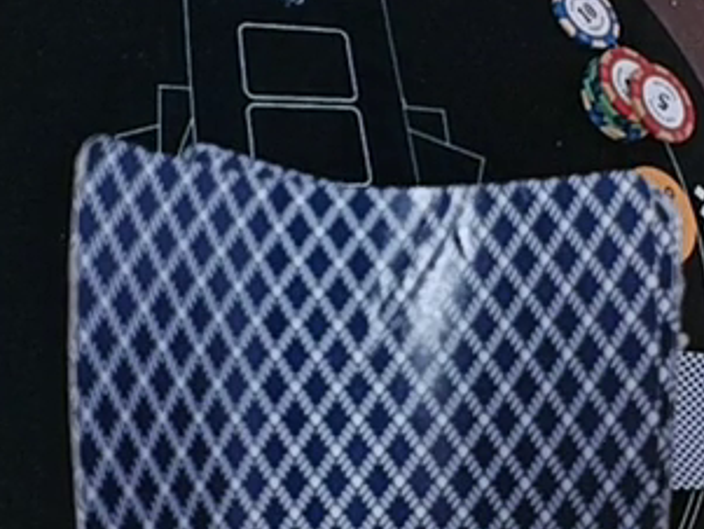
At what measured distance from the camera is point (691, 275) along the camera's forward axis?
1.142ft

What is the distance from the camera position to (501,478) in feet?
0.212

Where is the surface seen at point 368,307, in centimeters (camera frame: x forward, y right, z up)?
(6.4, 0.1, -0.4)

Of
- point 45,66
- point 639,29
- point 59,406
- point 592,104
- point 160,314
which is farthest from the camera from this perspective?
point 639,29

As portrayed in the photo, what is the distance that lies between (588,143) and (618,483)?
30.2 cm

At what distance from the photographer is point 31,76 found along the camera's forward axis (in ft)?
0.849

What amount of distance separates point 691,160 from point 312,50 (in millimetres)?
200

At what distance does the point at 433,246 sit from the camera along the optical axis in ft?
0.216

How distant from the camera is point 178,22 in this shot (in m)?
0.287

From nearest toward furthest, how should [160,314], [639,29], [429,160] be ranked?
[160,314] < [429,160] < [639,29]

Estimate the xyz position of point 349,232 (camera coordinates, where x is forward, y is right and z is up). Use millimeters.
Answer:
(65, 0, 3)

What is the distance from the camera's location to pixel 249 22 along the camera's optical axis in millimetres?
298

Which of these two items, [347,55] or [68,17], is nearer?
[68,17]

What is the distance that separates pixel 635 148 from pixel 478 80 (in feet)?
0.288

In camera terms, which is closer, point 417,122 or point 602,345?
point 602,345

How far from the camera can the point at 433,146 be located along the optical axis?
12.32 inches

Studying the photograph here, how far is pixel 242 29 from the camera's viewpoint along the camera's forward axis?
0.296 m

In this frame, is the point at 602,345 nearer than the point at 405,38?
Yes

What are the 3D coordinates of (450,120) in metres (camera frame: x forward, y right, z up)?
(0.320, 0.040, 0.059)

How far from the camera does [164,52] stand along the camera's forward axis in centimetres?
28.1

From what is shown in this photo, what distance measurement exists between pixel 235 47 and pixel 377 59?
0.196ft

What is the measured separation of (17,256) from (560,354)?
21.4 centimetres
